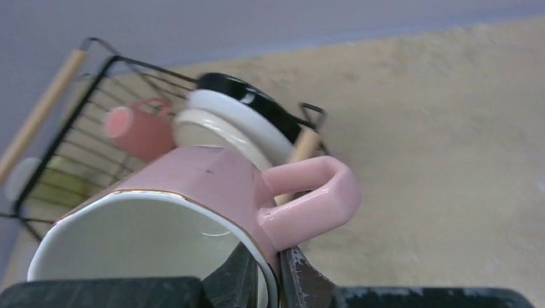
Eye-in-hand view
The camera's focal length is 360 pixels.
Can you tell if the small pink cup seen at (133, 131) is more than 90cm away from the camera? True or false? false
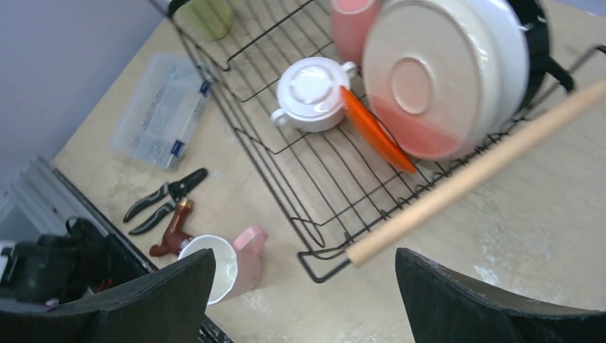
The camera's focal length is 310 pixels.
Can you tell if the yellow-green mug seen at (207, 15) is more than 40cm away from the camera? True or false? true
